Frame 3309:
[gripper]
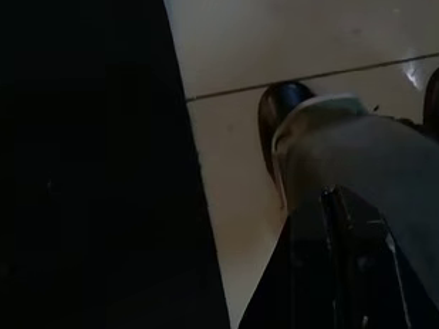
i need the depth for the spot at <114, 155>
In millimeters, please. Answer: about 648 mm
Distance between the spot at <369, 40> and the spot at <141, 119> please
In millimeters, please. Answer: about 270 mm
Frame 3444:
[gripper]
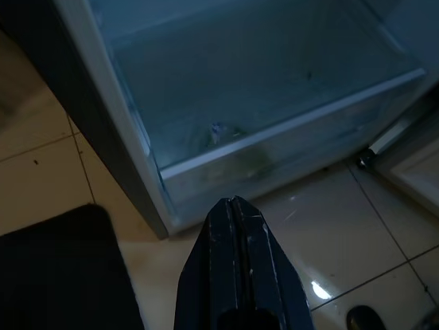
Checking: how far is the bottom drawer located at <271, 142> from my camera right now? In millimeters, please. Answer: about 509 mm
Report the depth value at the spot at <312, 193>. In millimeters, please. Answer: about 810 mm
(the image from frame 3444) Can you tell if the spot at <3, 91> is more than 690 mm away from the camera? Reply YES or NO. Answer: YES
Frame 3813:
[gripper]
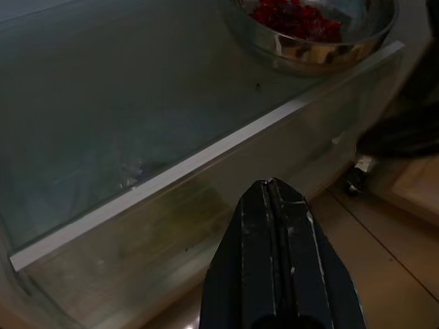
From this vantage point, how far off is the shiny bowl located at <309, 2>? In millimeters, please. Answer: about 410 mm
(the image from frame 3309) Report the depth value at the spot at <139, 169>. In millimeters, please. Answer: about 651 mm
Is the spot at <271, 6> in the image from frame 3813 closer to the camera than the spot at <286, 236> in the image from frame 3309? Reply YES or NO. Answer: NO
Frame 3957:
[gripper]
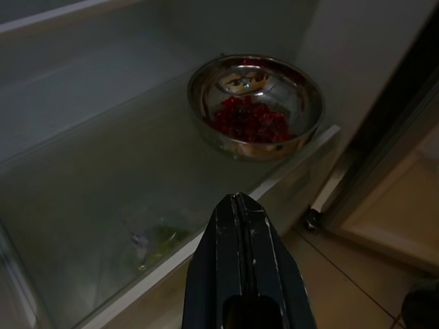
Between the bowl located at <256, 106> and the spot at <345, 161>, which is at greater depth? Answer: the spot at <345, 161>
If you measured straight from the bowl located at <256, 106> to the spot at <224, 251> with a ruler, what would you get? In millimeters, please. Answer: about 375 mm
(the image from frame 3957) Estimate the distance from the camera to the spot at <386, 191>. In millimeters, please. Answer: about 511 mm
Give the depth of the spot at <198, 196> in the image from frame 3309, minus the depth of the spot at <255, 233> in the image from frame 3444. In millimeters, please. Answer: 574 mm
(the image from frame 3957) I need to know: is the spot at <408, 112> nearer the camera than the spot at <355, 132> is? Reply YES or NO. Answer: YES
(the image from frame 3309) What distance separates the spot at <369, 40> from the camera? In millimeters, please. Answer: about 636 mm
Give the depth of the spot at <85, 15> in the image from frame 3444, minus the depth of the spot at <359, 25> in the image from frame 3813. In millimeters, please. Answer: -189 mm
